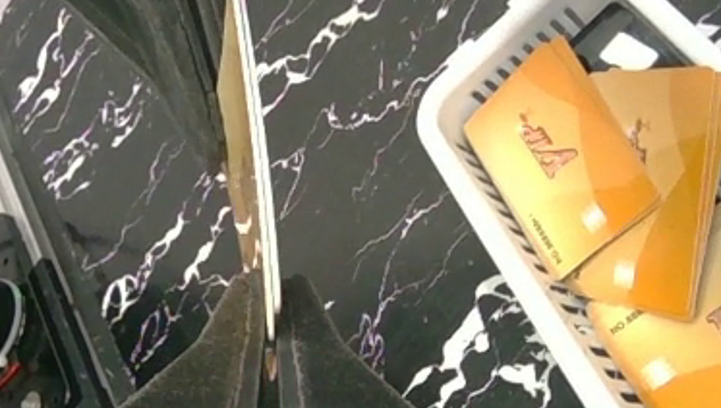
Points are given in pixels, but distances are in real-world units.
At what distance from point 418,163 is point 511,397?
122 millimetres

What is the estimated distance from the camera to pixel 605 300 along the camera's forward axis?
323 millimetres

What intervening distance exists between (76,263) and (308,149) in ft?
0.701

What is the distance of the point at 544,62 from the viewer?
0.351m

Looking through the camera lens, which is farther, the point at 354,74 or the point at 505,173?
the point at 354,74

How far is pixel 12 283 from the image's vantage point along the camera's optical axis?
1.951ft

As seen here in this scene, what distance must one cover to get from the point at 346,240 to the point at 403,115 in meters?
0.070

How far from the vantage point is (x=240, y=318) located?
117 millimetres

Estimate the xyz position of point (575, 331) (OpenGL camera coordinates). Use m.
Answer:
(0.076, -0.045, -0.309)

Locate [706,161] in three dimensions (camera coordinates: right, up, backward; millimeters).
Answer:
(116, 15, -295)

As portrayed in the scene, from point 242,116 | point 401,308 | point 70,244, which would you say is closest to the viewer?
point 242,116

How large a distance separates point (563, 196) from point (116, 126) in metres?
0.362

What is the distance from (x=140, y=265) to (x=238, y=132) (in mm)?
377

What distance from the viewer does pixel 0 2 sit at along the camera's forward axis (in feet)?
2.506

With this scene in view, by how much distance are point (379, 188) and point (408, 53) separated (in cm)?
7.3

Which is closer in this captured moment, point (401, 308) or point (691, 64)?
point (691, 64)

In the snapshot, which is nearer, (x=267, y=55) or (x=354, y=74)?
(x=354, y=74)

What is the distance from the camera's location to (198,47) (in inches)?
6.68

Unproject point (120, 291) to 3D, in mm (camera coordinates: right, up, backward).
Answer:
(-156, -56, -533)

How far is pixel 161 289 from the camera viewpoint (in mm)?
511

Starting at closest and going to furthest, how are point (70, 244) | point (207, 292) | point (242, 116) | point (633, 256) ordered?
point (242, 116)
point (633, 256)
point (207, 292)
point (70, 244)

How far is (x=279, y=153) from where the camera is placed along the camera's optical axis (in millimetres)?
478

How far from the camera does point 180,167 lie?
530 mm
